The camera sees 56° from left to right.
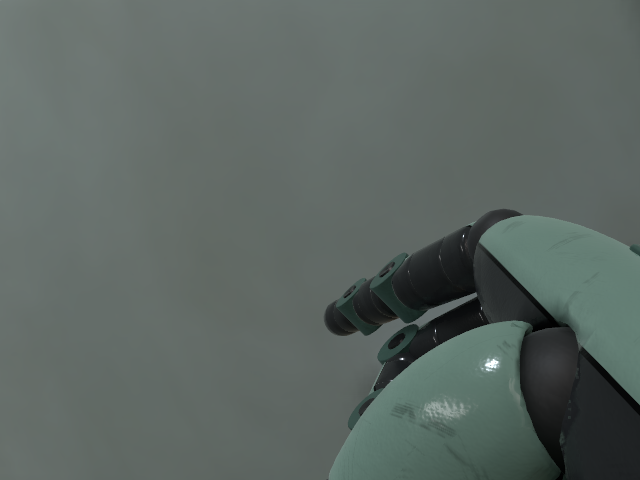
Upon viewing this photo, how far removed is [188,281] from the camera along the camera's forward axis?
2.437 feet

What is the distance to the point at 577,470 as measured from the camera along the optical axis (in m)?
0.065

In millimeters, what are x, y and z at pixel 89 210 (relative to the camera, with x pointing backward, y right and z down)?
(-730, -282, -36)

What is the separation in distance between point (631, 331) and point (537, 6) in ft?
2.309

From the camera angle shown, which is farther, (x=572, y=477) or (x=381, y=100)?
(x=381, y=100)

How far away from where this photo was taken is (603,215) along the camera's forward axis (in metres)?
0.719

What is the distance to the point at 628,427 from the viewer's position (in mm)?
60

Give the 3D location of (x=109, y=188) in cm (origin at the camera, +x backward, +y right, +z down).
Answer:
(-72.5, -25.5, -6.2)

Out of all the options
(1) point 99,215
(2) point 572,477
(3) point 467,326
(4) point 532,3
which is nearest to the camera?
(2) point 572,477

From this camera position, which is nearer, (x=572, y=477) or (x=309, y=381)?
(x=572, y=477)

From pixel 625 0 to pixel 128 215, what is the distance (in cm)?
63.1

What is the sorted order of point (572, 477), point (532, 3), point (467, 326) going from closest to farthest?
1. point (572, 477)
2. point (467, 326)
3. point (532, 3)

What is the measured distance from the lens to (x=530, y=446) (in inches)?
2.80

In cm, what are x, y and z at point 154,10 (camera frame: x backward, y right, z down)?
(-68.8, -19.1, -26.4)

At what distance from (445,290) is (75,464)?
0.796 metres

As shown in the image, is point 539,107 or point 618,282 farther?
point 539,107

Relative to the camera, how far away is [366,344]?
75.3cm

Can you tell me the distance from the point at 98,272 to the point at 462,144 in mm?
472

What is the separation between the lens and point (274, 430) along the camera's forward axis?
0.775 m

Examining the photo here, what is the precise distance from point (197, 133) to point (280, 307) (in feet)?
0.771

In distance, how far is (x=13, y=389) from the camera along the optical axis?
2.532 ft

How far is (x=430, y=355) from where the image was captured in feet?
0.275

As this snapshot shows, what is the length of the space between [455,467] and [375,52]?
66.6 centimetres
